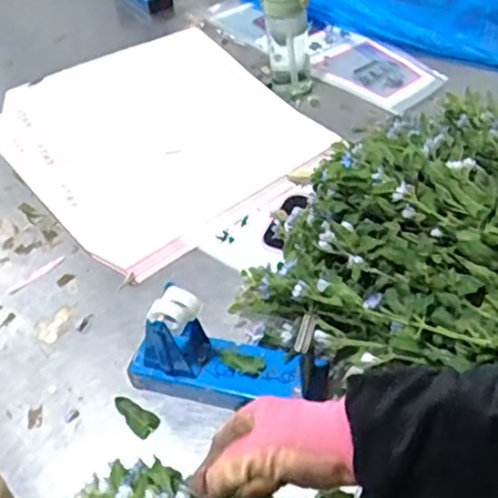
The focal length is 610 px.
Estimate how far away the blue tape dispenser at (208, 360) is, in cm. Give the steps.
Opposite edges: (144, 332), (325, 398)
Actual span: about 19.2 cm
Span in pixels = sqrt((325 - 144)^2 + (398 - 332)^2) = 193 px
Depth = focal length * actual span / span in pixels = 610 * 19.2 / 193 = 60.7 cm
